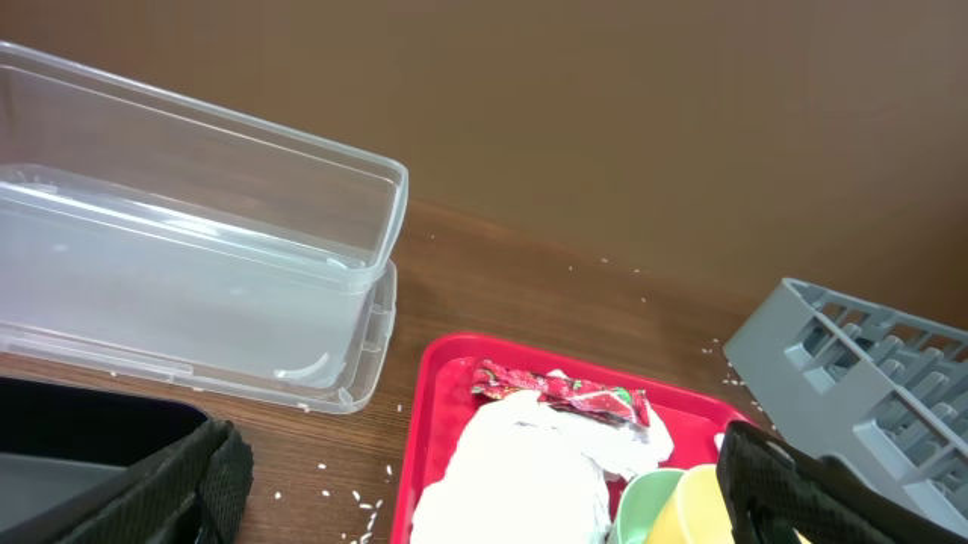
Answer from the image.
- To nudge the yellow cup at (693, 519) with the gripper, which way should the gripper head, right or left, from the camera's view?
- right
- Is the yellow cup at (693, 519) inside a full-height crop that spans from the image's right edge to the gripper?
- yes
